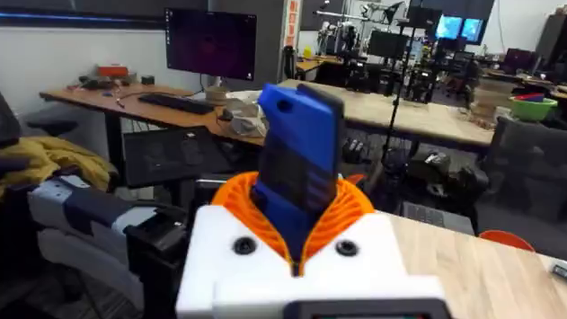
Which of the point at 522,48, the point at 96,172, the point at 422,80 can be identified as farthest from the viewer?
the point at 522,48

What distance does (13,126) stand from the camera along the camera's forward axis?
1.398 metres

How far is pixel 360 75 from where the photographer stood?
8.743 feet

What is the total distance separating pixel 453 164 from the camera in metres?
2.302

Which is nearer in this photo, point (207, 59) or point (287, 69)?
point (207, 59)

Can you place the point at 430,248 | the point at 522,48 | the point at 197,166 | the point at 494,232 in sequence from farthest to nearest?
the point at 522,48 → the point at 494,232 → the point at 197,166 → the point at 430,248

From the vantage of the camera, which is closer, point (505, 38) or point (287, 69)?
point (287, 69)

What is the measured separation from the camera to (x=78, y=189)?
1.441ft

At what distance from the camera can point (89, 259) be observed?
43.5 cm

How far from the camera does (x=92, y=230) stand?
41.1 cm

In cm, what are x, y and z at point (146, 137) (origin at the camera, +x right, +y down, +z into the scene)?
(-45.1, -7.5, 109.2)

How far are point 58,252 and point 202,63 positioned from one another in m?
1.600

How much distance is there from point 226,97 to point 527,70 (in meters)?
5.777

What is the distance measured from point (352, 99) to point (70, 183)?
2.183 metres

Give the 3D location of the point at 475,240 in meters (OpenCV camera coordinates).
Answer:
(0.468, 0.197, 0.795)

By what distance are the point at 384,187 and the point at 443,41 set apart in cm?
452.7

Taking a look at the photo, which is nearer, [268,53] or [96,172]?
[96,172]

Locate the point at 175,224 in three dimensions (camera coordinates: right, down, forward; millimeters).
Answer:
(-128, 77, 395)

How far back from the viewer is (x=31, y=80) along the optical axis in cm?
168.4

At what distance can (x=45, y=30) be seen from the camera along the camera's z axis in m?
1.722

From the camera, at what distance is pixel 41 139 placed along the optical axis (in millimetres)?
1443

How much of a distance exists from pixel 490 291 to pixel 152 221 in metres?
0.650

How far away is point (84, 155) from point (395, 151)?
2.241 m
